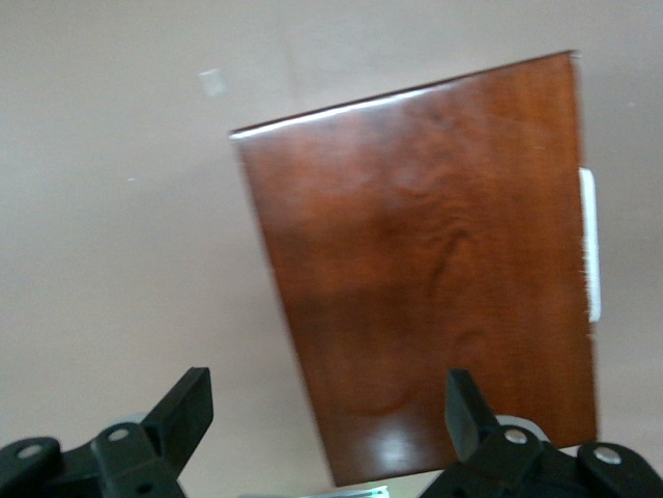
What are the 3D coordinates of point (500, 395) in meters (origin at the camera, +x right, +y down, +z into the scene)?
(0.150, 0.128, 0.359)

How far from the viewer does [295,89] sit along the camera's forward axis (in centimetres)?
49.1

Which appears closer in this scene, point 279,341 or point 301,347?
point 301,347

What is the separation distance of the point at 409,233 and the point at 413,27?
0.29 meters

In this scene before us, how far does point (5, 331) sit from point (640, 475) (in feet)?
2.44

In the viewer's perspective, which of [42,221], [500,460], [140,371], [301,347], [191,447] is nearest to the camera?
[500,460]

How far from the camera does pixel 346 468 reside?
0.38 m

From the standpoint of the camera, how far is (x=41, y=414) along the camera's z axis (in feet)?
2.04

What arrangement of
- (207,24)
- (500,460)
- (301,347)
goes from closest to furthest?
1. (500,460)
2. (301,347)
3. (207,24)

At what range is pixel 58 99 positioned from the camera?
1.631 feet

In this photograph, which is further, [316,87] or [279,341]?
[279,341]

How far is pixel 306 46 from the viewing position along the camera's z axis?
18.79 inches

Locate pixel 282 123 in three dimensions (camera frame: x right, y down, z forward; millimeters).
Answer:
(-39, -97, 301)

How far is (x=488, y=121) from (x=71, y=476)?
0.31m

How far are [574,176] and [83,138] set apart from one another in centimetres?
55.2

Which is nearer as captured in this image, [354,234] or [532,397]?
[354,234]

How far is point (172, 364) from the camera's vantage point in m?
0.59

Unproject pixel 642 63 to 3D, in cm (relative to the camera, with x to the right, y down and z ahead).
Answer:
(36.5, -22.4, 47.3)

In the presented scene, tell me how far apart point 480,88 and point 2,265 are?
0.65 meters

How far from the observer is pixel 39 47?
0.48 meters

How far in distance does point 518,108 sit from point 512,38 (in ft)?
0.79

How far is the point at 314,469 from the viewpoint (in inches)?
25.15

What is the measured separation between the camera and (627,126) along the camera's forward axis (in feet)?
1.61
